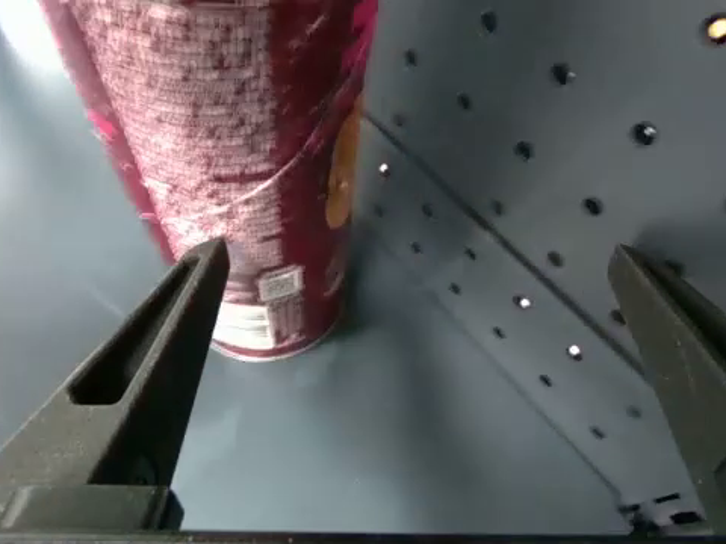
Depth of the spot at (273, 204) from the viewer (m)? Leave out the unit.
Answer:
0.128
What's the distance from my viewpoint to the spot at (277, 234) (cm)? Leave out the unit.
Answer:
13.7
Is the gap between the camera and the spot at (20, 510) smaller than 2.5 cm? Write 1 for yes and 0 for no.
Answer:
0
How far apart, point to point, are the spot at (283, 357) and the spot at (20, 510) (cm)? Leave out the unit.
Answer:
13.6
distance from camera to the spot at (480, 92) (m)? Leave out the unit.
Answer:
0.127
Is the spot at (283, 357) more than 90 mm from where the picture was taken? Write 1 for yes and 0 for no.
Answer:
1
